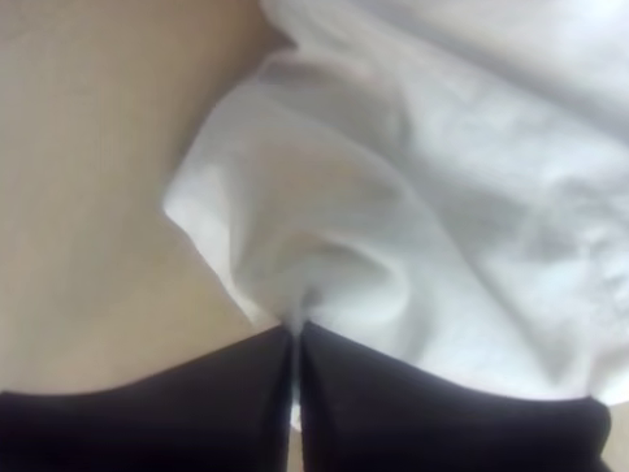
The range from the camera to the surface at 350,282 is 12.4 cm.
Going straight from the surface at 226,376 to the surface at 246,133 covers 9.6 cm.
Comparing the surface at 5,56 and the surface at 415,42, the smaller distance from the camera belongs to the surface at 415,42.
